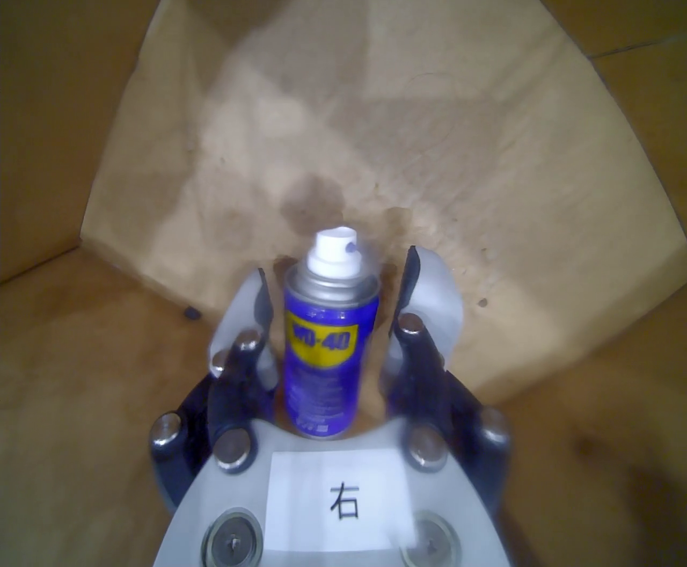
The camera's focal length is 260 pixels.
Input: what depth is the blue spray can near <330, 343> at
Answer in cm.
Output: 9.5cm
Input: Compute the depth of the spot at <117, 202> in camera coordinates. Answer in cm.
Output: 13.0cm
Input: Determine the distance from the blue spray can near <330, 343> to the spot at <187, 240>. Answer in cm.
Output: 10.1cm
